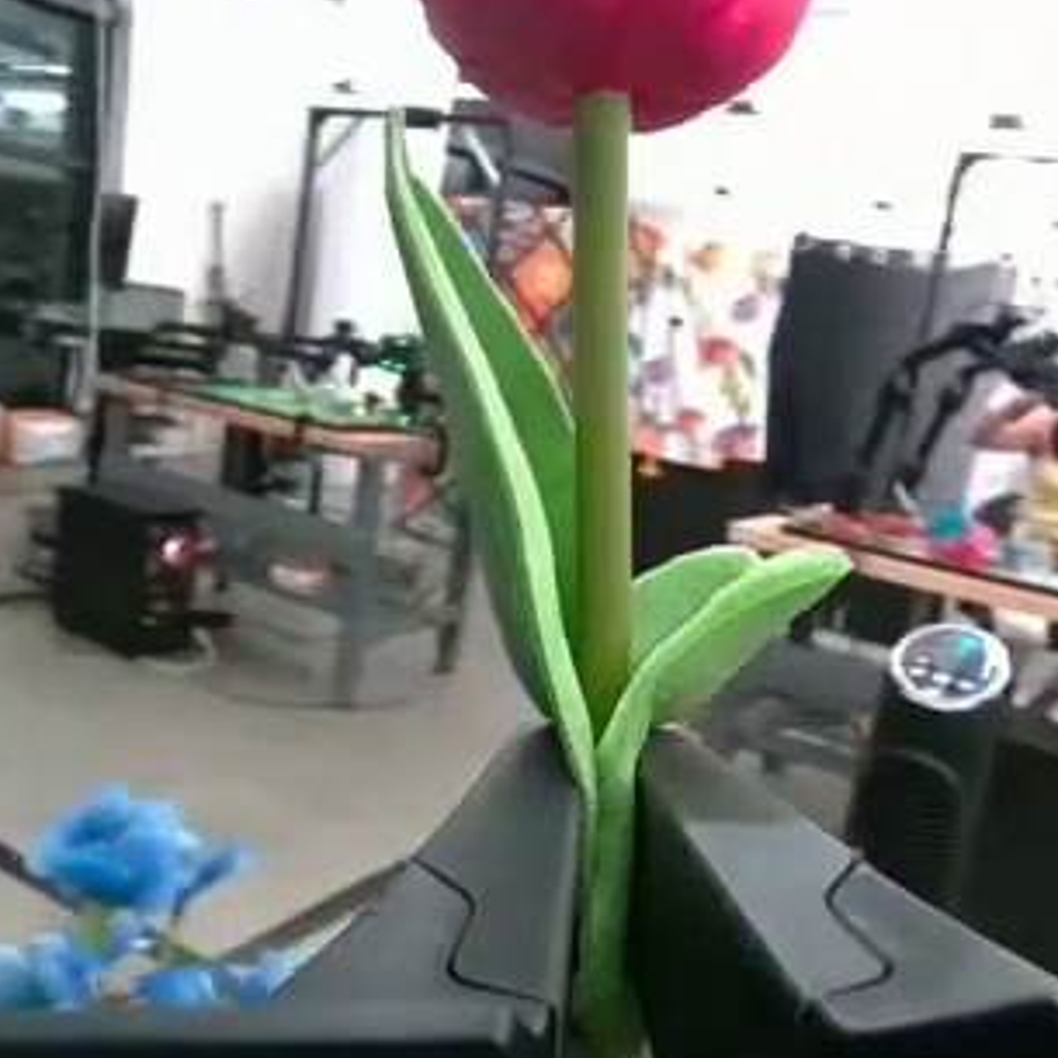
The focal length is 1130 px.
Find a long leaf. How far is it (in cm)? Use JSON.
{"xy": [483, 428], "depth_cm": 10.5}
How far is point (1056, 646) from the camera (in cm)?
262.9
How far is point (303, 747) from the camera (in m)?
3.138
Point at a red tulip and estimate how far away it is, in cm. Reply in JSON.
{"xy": [674, 39], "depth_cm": 10.1}
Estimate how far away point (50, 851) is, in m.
0.275
